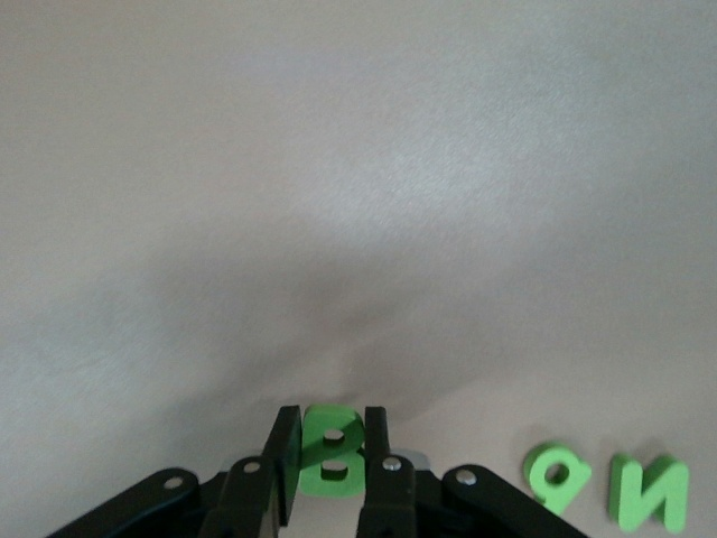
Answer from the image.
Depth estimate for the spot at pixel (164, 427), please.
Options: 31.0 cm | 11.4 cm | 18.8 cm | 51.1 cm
18.8 cm
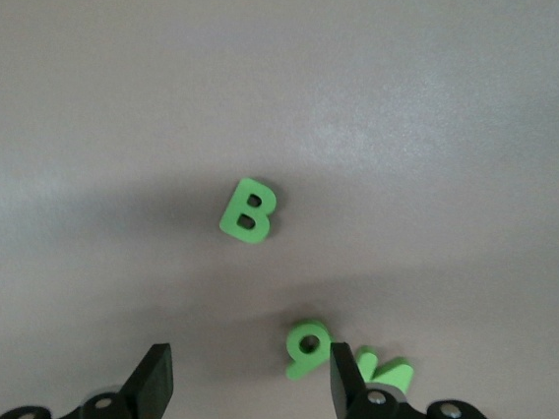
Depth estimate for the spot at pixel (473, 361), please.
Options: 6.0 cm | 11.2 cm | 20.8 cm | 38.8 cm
20.8 cm
